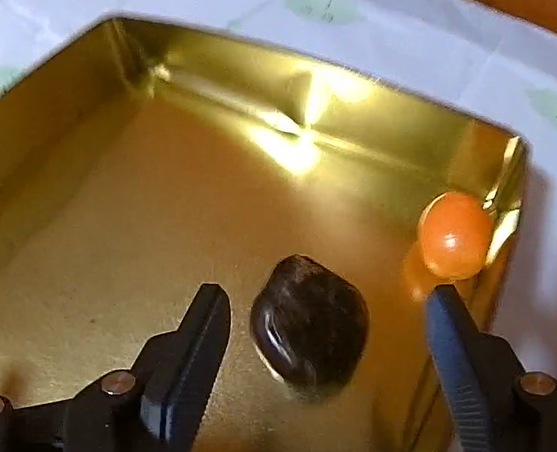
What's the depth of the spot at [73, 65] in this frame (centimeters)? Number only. 27.1
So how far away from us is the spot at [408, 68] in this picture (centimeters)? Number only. 29.6
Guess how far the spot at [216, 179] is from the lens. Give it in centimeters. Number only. 25.0
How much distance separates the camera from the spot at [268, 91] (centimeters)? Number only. 26.1
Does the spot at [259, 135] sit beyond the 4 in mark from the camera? yes
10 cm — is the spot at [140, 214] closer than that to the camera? no
